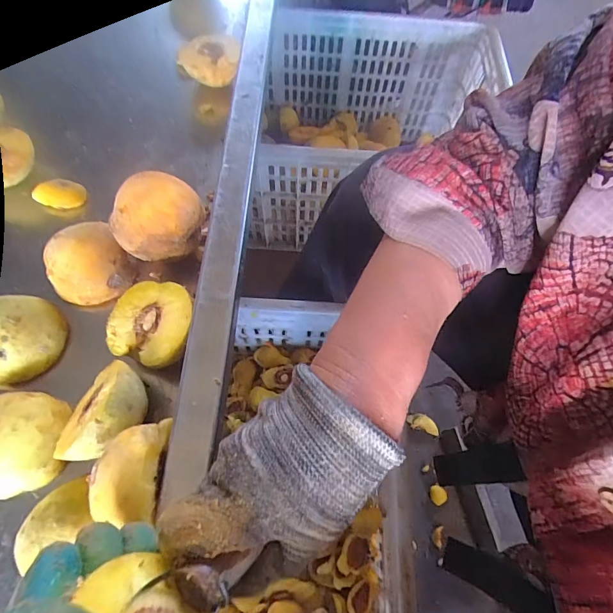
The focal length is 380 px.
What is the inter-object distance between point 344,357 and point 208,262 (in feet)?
0.422

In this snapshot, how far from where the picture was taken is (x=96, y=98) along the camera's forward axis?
1.316 ft

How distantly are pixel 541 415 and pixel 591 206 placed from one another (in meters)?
0.135

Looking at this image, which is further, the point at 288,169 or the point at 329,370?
the point at 288,169

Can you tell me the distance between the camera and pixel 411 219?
0.731 ft

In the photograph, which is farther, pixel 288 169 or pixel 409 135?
pixel 409 135

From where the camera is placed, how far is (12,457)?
24.0 cm

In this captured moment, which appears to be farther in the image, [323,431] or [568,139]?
[568,139]

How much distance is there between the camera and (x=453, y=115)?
32.72 inches

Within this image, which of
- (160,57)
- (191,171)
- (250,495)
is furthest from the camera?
(160,57)

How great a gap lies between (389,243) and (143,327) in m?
0.175

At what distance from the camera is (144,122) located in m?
0.393

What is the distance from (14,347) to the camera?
0.874 feet

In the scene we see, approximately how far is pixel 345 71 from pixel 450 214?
2.425ft

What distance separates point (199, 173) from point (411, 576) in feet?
1.397

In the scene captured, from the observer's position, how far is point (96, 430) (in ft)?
0.721

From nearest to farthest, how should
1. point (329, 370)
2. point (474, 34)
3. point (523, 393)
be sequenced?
1. point (329, 370)
2. point (523, 393)
3. point (474, 34)

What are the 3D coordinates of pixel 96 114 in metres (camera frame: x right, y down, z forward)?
(-0.214, -0.195, 0.392)

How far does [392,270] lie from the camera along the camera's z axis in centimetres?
21.5

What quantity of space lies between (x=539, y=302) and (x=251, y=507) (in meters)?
0.205

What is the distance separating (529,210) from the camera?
23.1 cm

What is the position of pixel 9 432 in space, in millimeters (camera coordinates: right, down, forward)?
(-187, 79, 242)

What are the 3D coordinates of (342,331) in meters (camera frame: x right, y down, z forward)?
(0.020, 0.014, 0.211)
